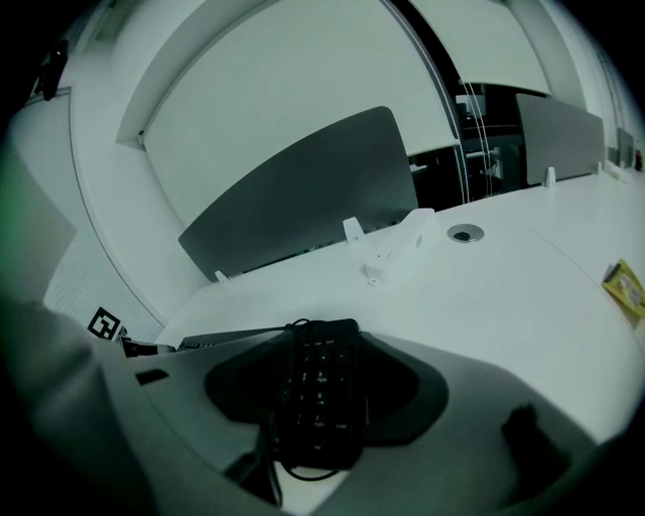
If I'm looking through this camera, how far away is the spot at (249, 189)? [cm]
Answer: Estimated at 33.2 centimeters.
